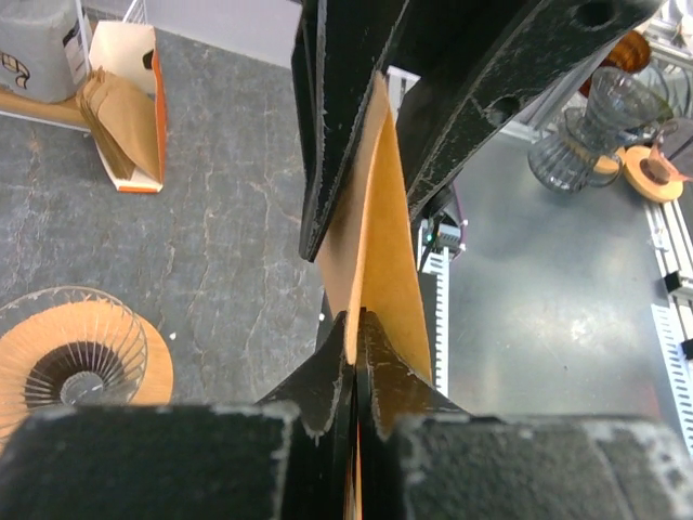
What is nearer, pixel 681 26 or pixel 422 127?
pixel 422 127

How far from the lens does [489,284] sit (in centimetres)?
63.3

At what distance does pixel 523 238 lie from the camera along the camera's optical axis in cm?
69.1

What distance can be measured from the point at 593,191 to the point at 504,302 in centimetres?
32.4

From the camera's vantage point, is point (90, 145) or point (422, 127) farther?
point (90, 145)

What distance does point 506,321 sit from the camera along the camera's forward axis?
0.610 m

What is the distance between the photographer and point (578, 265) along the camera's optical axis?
696mm

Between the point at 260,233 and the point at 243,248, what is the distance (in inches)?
1.22

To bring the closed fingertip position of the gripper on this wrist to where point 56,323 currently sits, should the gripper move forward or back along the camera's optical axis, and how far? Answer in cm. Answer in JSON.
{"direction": "forward", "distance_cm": 18.1}

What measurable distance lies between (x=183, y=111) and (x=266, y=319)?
32.2 cm

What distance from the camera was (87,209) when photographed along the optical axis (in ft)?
1.765

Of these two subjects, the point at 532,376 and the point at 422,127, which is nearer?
the point at 422,127

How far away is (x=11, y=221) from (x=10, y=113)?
15.7 centimetres

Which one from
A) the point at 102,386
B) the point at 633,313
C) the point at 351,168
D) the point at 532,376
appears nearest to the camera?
the point at 351,168

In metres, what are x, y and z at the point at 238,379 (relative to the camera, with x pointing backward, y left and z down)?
(-0.490, 0.112, 0.125)

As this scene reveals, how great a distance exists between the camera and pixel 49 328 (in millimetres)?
327

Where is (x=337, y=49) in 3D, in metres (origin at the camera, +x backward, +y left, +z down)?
(-0.113, 0.002, -0.051)

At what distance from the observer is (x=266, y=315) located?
0.532 metres

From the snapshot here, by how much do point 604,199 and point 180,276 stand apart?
692 millimetres

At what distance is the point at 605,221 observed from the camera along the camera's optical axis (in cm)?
76.1

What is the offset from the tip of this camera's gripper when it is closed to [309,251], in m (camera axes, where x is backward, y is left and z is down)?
(-0.016, 0.016, -0.022)

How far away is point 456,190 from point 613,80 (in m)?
0.273

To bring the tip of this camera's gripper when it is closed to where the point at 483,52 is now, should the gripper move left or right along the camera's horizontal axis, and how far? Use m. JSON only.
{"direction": "right", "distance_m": 0.031}

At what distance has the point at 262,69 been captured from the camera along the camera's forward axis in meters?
0.728

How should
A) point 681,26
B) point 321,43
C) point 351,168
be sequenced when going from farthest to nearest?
point 681,26 → point 351,168 → point 321,43

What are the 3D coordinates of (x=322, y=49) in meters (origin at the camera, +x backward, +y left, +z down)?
(-0.116, 0.006, -0.052)

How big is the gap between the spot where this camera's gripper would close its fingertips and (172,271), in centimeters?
42.7
